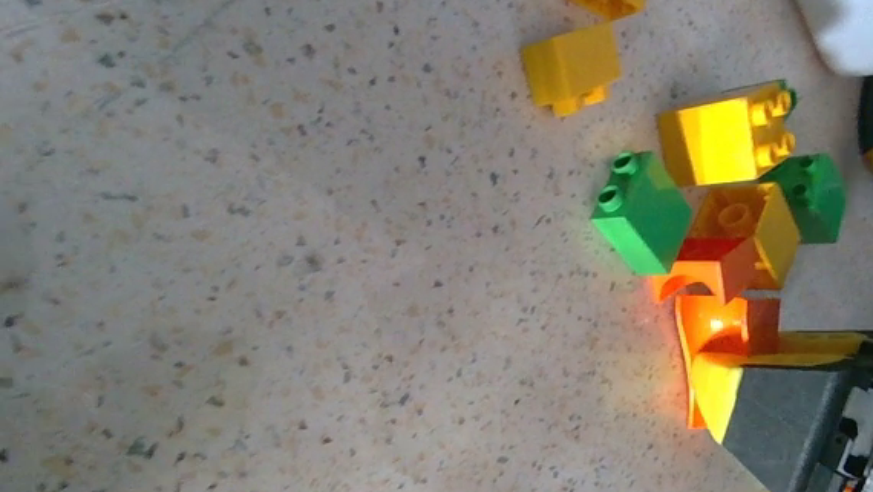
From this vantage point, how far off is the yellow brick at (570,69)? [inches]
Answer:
7.4
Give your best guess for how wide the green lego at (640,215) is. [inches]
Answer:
1.6
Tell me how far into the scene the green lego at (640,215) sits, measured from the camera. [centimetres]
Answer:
21.9
